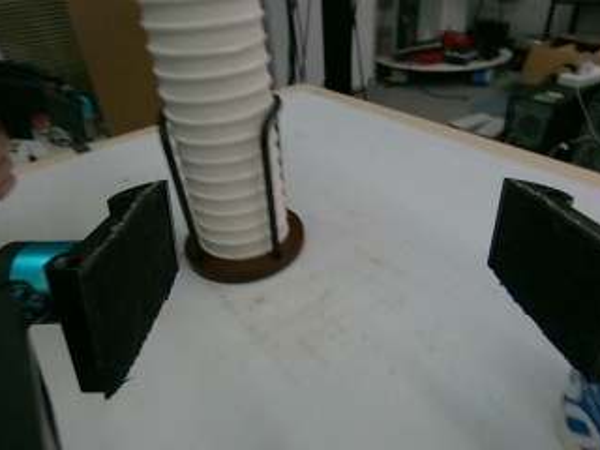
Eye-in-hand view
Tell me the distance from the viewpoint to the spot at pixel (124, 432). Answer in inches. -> 9.1 in.
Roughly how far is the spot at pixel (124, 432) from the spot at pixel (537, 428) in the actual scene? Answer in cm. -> 22.8 cm.
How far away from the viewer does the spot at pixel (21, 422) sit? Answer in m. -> 0.045 m.
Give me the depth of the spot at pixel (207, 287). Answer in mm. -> 326 mm.
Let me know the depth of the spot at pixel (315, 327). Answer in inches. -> 11.2 in.
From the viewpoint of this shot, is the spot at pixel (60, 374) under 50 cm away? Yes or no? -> Yes.
